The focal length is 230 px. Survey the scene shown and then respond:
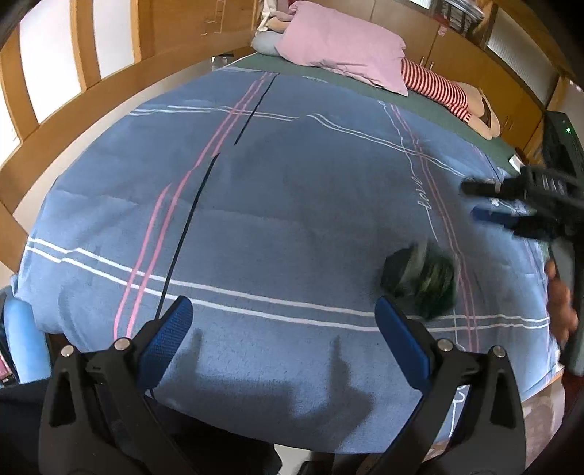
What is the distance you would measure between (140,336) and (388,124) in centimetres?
51.1

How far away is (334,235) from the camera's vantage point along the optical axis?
0.21 m

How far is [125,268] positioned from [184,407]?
130 millimetres

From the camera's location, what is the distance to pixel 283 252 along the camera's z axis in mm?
198

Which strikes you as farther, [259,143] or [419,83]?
[419,83]

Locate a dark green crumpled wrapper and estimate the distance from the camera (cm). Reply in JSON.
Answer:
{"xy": [420, 281], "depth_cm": 16.4}

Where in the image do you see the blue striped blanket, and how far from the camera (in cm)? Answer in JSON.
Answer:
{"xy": [274, 205], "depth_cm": 22.6}

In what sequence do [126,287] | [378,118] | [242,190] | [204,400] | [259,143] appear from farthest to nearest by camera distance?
[378,118] > [259,143] > [242,190] > [126,287] > [204,400]

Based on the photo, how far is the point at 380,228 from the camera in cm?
23.0

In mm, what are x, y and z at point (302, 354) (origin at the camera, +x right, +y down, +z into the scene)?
(15, 90, 153)

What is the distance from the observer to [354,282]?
19.0 centimetres

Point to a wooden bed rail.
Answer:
(73, 121)

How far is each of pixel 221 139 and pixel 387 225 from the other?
238mm

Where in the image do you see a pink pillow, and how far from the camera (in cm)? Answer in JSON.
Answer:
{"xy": [343, 55], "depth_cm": 55.3}

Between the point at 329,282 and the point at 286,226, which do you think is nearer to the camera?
the point at 329,282

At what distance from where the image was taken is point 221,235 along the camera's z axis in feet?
0.65

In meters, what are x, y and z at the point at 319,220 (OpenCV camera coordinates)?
(0.036, -0.015, 0.223)

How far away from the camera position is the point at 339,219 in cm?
22.8

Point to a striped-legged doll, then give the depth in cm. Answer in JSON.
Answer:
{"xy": [449, 95], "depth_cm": 65.6}

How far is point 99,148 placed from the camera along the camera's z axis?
252mm

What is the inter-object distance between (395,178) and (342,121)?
0.514ft

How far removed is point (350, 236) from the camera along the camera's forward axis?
21.8cm
